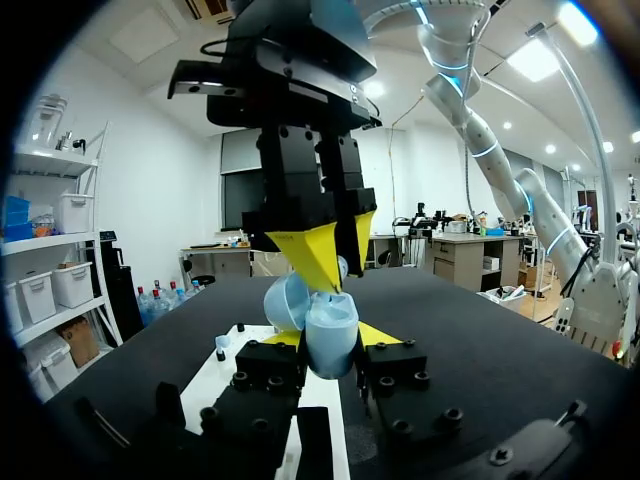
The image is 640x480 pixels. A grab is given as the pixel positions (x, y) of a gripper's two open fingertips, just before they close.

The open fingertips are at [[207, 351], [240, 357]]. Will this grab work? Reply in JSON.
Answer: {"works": true}

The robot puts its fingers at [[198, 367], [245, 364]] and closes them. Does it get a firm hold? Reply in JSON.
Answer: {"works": false, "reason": "misses"}

